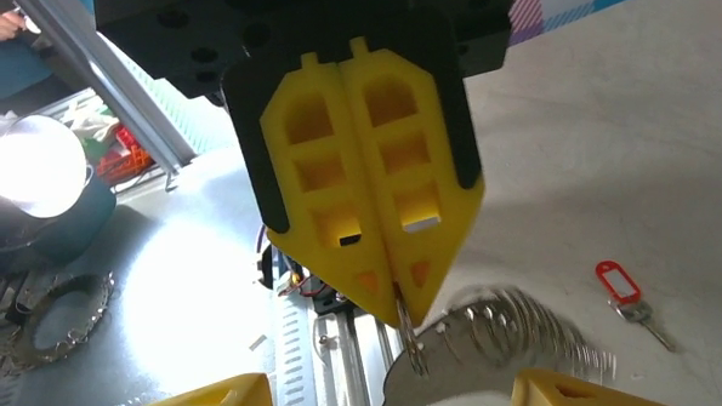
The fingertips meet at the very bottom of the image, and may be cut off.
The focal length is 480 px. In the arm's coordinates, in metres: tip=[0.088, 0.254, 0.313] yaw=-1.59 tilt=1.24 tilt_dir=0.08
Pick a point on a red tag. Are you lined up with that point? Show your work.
Red tag: pixel (624, 290)
Spot straight below the gripper: below the image
Offset right in the image ~ 0.128 m
Offset up in the image ~ 0.200 m
Image right, in the arm's axes = (cos(yaw), sin(yaw)) = (cos(-1.59), sin(-1.59)) = (-0.019, -1.000)
Image up, in the arm's axes = (-sin(yaw), cos(yaw)) = (1.000, -0.019)
Move = offset right * image right + offset up * image up = 0.128 * (-0.019, -1.000) + 0.200 * (1.000, -0.019) = (0.198, -0.132) m
New position = tip + move = (0.088, 0.254) + (0.198, -0.132) = (0.286, 0.122) m
Length of the move = sqrt(0.198**2 + (-0.132)**2) = 0.238 m
Lined up (within 0.02 m)? 0.238 >= 0.02, so no
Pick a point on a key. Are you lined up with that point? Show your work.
Key: pixel (637, 313)
Spot straight below the gripper: below the image
Offset right in the image ~ 0.132 m
Offset up in the image ~ 0.178 m
Image right, in the arm's axes = (cos(yaw), sin(yaw)) = (cos(-1.59), sin(-1.59)) = (-0.019, -1.000)
Image up, in the arm's axes = (-sin(yaw), cos(yaw)) = (1.000, -0.019)
Move = offset right * image right + offset up * image up = 0.132 * (-0.019, -1.000) + 0.178 * (1.000, -0.019) = (0.175, -0.135) m
New position = tip + move = (0.088, 0.254) + (0.175, -0.135) = (0.263, 0.119) m
Length of the move = sqrt(0.175**2 + (-0.135)**2) = 0.221 m
Lined up (within 0.02 m)? 0.221 >= 0.02, so no
